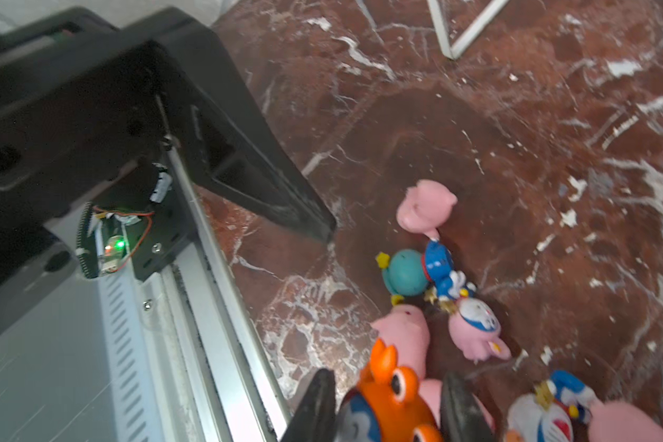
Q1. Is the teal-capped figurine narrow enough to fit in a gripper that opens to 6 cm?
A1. Yes

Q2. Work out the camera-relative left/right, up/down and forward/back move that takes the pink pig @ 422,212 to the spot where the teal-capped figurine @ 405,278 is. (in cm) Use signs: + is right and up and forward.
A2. -1.2, -4.0, -0.6

